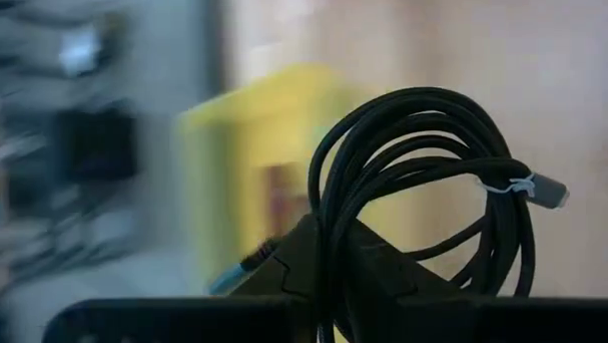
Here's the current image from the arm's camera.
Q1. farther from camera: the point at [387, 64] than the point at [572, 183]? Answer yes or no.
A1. Yes.

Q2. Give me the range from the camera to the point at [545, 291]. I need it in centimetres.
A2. 20.4

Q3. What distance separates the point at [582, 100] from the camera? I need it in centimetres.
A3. 19.1

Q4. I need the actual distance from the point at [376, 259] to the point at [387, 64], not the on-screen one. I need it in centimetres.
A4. 22.6

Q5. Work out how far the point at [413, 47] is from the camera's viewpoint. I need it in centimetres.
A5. 25.3

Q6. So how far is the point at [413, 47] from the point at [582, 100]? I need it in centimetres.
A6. 11.4

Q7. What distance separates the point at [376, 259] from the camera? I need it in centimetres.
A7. 7.5

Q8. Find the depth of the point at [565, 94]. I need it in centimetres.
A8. 19.6

